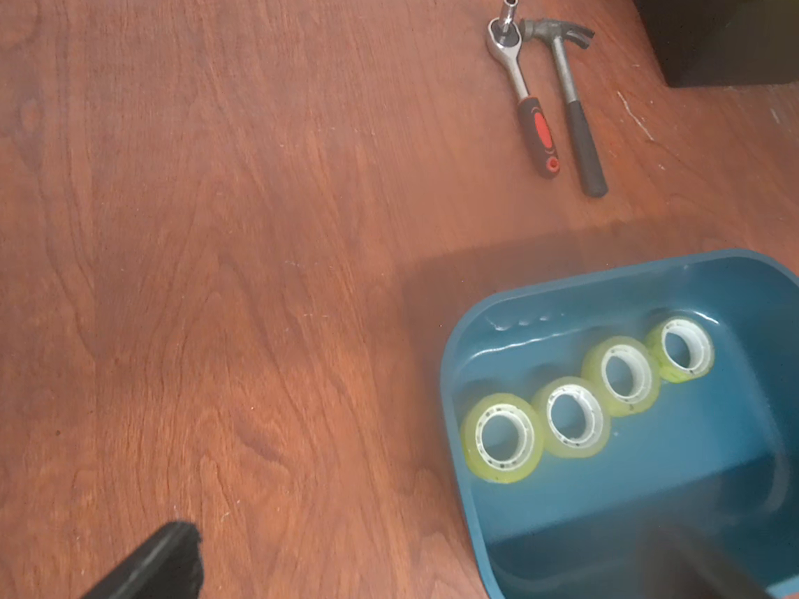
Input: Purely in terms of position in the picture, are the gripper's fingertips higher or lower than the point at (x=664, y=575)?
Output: Higher
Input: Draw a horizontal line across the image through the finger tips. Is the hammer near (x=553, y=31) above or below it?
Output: Above
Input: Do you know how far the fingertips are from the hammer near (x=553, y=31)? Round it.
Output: Approx. 42 centimetres
